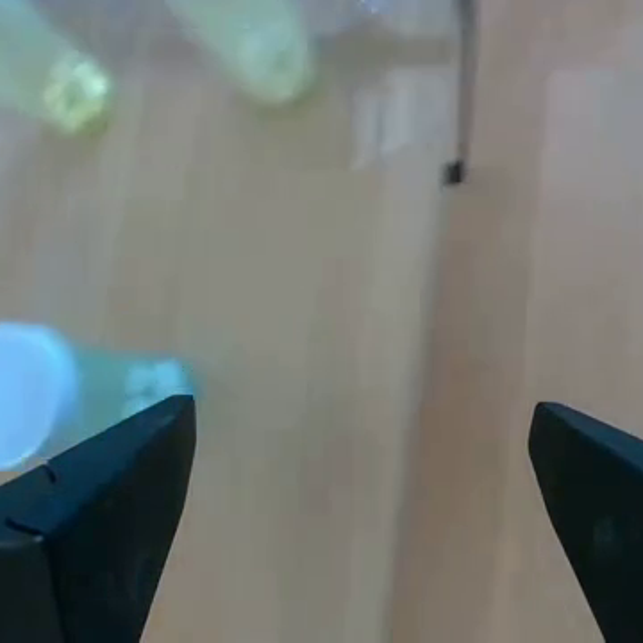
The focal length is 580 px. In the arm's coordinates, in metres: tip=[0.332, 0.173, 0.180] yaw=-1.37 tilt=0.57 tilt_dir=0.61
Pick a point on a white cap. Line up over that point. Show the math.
White cap: pixel (8, 390)
Going straight down, the gripper lands at: (392, 426)
Offset right in the picture ≈ -0.063 m
Offset up in the picture ≈ 0.008 m
Picture right, in the arm's axes = (cos(yaw), sin(yaw)) = (cos(-1.37), sin(-1.37)) = (0.199, -0.980)
Picture up, in the arm's axes = (-sin(yaw), cos(yaw)) = (0.980, 0.199)
Move = offset right × picture right + offset up × picture up = -0.063 × (0.199, -0.980) + 0.008 × (0.980, 0.199) = (-0.005, 0.063) m
Goal = tip + move = (0.332, 0.173) + (-0.005, 0.063) = (0.327, 0.236) m
Length of the move = √((-0.005)² + 0.063²) = 0.063 m
Already lined up (within 0.02 m)? 0.063 ≥ 0.02, so no
